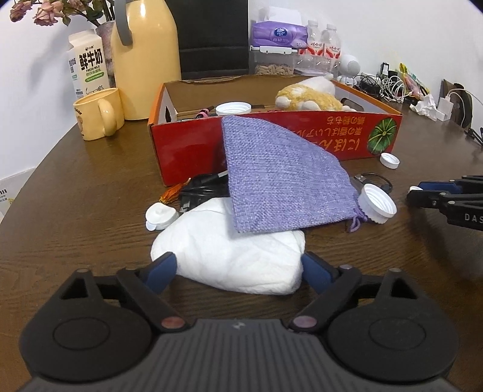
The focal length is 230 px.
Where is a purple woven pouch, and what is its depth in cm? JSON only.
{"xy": [281, 178], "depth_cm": 16.7}
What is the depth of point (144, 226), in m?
0.189
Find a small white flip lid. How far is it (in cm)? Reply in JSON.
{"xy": [161, 215], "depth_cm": 18.6}
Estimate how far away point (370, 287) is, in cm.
8.1
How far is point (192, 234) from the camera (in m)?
0.156
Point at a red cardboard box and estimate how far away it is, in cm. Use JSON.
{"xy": [187, 145], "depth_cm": 20.3}
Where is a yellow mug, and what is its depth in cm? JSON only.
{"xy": [98, 113], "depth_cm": 31.5}
